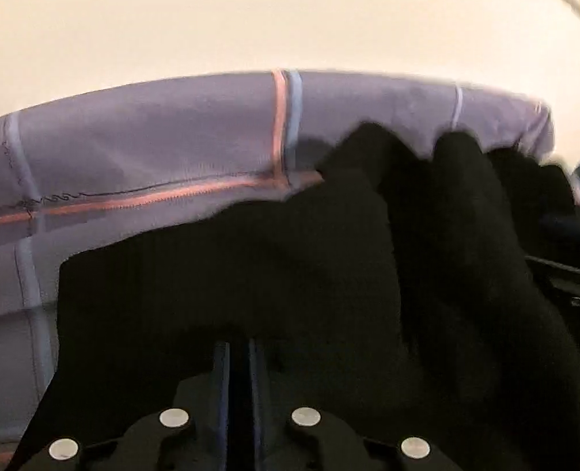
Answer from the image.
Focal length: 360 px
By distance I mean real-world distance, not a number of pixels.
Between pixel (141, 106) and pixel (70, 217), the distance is 7.2 centimetres.
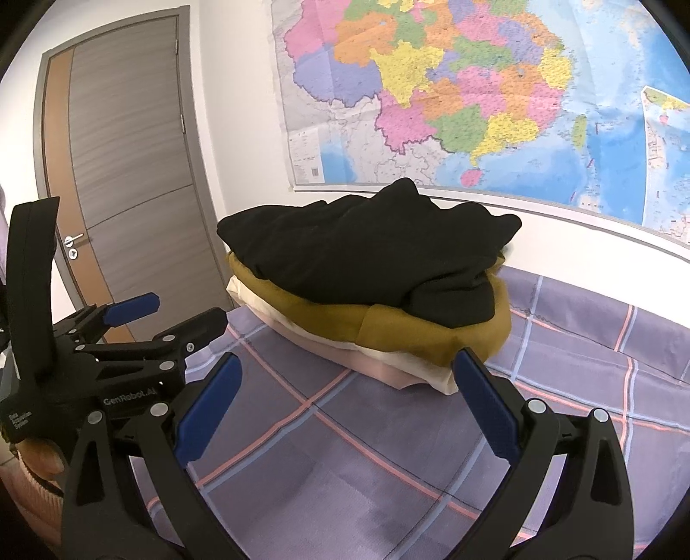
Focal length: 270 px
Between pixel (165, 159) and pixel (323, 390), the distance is 133.2 centimetres.
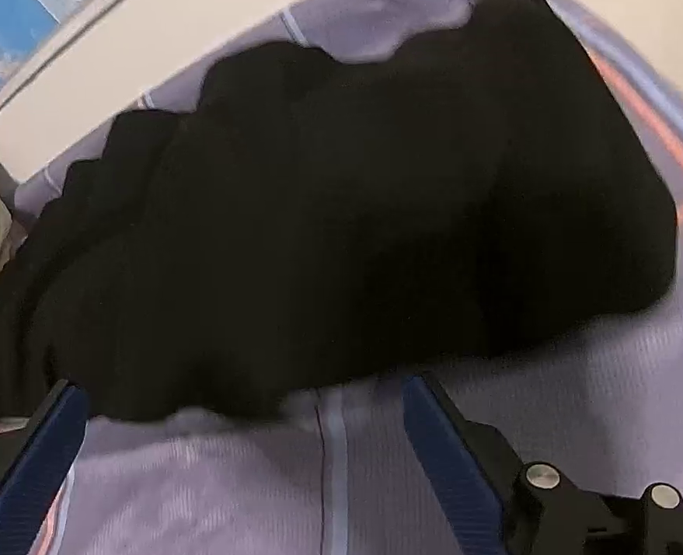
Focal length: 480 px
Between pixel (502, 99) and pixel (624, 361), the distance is 8.8 centimetres.
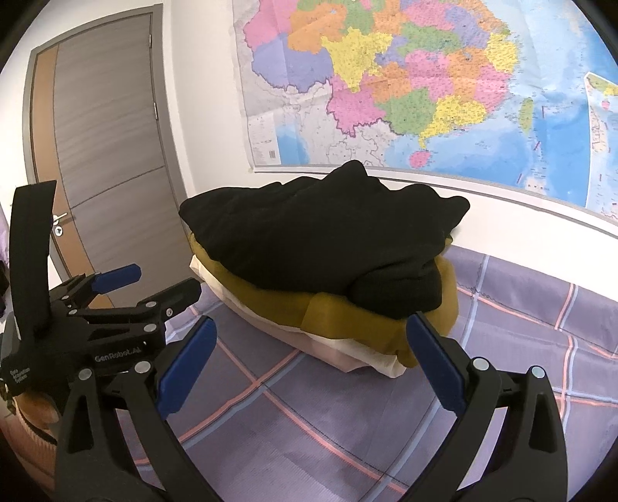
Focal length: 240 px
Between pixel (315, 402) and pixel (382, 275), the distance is 14.5 centimetres.
